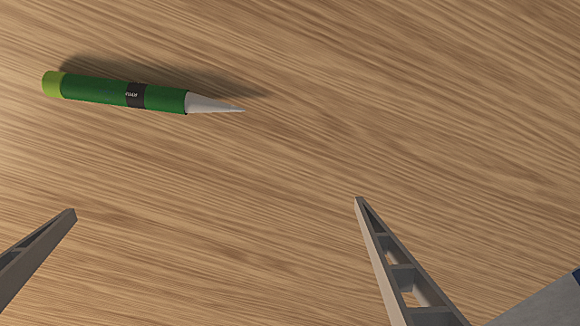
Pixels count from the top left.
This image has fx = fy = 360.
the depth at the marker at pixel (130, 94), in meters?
0.213 m
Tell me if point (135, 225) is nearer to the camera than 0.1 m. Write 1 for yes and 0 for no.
0
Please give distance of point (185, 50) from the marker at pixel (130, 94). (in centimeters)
4.2 cm
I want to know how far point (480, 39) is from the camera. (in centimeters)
19.9 cm
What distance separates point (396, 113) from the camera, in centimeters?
23.0 cm
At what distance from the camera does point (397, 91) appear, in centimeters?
22.1 cm
